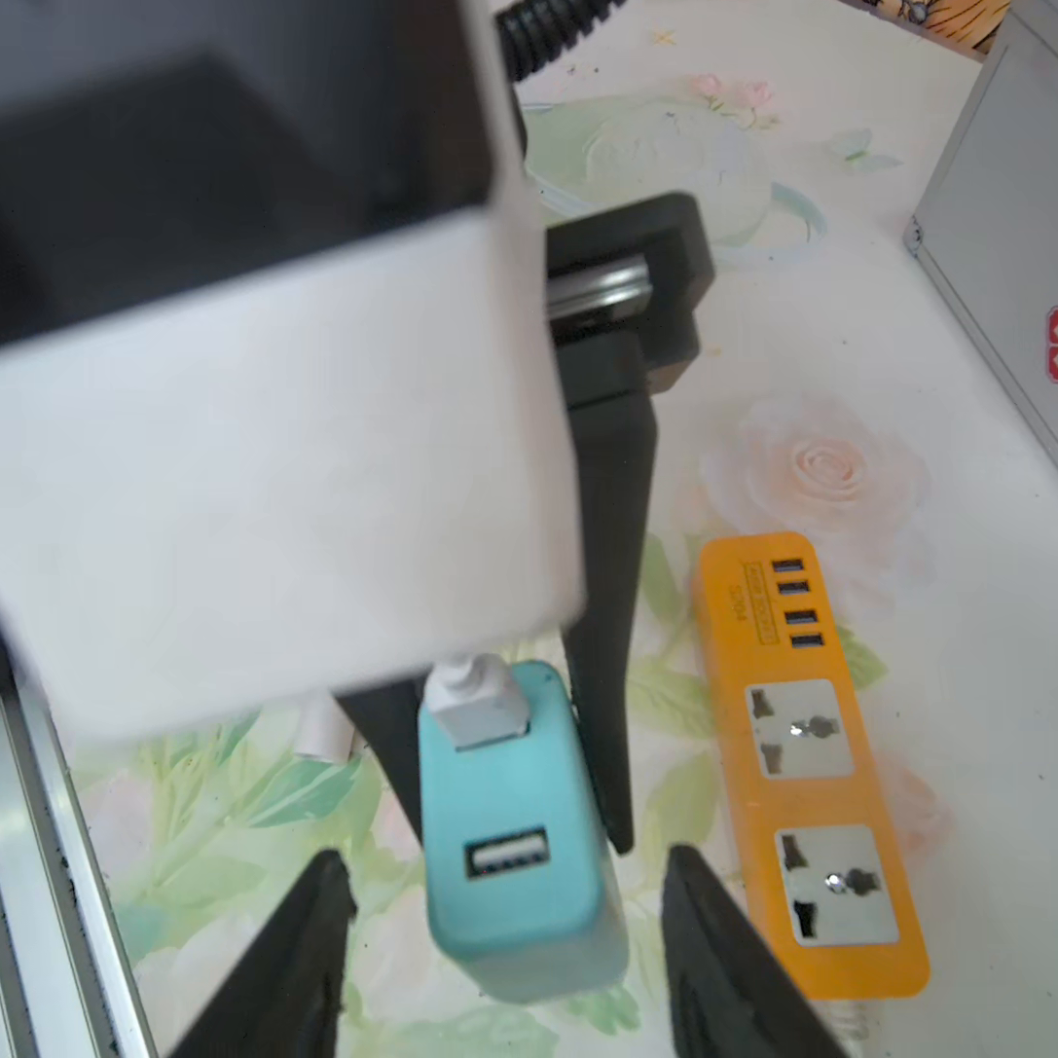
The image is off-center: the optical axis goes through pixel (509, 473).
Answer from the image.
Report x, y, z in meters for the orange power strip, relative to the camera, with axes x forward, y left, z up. 0.233, -0.111, -0.112
